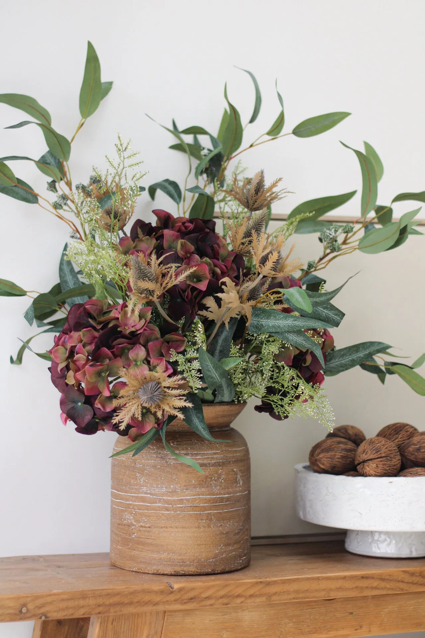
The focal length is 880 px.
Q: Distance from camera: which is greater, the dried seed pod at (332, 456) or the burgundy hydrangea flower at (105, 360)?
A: the dried seed pod
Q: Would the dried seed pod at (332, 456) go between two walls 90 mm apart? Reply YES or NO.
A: YES
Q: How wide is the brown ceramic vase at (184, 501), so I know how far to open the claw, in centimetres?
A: Just about 20.3 cm.
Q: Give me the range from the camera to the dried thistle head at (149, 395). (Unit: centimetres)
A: 100.0 cm from the camera.
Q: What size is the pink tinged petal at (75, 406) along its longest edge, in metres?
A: 0.048 m.
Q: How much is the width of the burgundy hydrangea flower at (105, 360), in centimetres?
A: Something like 16.7 cm.
